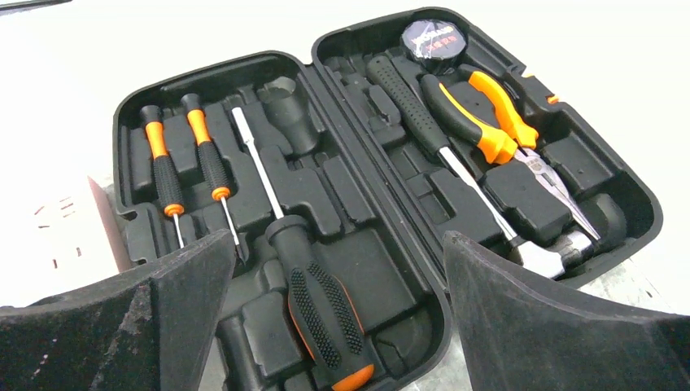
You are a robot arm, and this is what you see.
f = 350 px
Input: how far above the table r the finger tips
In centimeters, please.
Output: 7.9 cm.
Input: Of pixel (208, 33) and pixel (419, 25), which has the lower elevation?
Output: Pixel (208, 33).
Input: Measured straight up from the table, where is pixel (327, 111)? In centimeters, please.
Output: 3.5 cm.
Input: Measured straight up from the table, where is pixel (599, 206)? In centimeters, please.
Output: 1.8 cm.
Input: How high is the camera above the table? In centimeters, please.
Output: 21.6 cm.
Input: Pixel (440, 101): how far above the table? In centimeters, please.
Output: 3.2 cm.
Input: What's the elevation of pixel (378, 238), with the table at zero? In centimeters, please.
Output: 1.9 cm.
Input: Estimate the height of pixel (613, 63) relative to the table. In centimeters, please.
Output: 0.0 cm.
